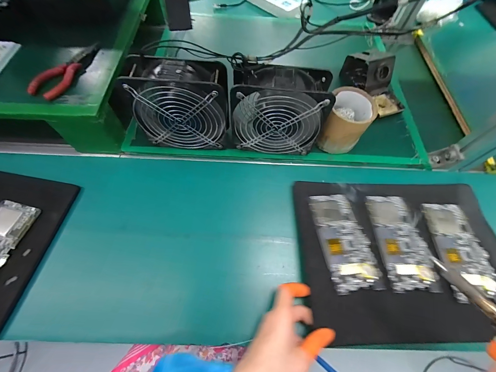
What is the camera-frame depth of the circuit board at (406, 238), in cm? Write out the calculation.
Edge pixels: (388, 196), (416, 289)
Real size across the line of sight ~ 15.9 cm
Size in the image = sqrt((416 - 388)**2 + (289 - 196)**2) = 97 px
Focal length ~ 230 px
Distance = focal length * real size / size in the image = 230 * 15.9 / 97 = 37.7 cm
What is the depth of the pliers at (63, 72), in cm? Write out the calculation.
Edge pixels: (26, 90), (100, 48)
Real size across the line of sight ~ 14.2 cm
Size in the image = sqrt((100 - 26)**2 + (90 - 48)**2) = 85 px
Distance = focal length * real size / size in the image = 230 * 14.2 / 85 = 38.4 cm
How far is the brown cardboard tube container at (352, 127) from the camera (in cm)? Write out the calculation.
Edge pixels: (359, 88), (338, 154)
Real size across the line of sight ~ 13.1 cm
Size in the image = sqrt((359 - 338)**2 + (154 - 88)**2) = 69 px
Distance = focal length * real size / size in the image = 230 * 13.1 / 69 = 43.7 cm
